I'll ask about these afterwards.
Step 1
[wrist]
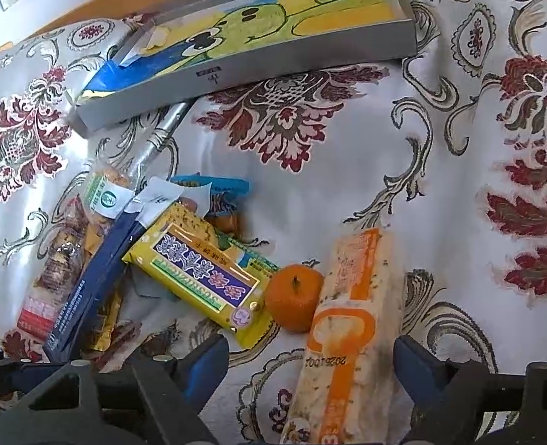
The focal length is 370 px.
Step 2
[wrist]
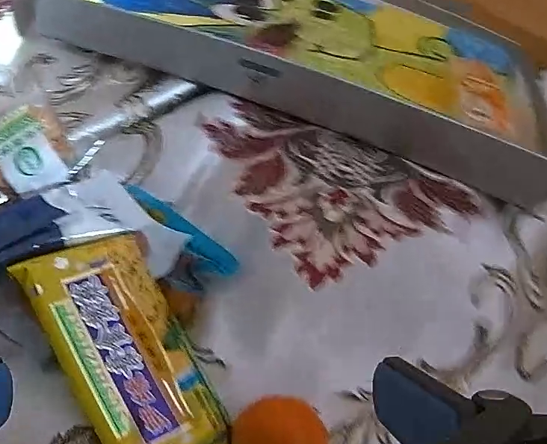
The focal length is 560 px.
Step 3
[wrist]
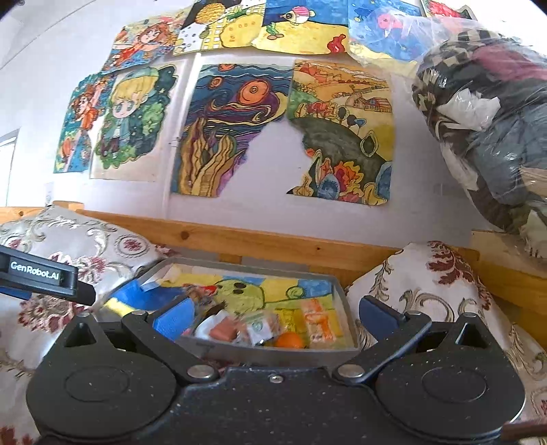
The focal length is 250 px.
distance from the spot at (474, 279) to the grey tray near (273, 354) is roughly 11.1 in
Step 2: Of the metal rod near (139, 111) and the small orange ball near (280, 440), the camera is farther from the metal rod.
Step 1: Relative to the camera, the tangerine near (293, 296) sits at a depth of 7.5 in.
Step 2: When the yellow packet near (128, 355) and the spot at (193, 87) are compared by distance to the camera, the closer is the yellow packet near (128, 355).
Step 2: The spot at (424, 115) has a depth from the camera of 11.6 in.
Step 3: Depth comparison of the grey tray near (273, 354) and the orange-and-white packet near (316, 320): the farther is the orange-and-white packet.
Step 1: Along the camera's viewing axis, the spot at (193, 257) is 9.2 in out.
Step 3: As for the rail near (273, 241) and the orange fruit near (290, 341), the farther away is the rail.
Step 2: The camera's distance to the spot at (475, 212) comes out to 11.9 in.
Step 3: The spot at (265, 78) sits 21.9 in from the camera.
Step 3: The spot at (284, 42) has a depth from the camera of 21.1 in.
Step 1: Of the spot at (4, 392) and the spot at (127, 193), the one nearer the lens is the spot at (4, 392).
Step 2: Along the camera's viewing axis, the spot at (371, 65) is 16.2 in out.
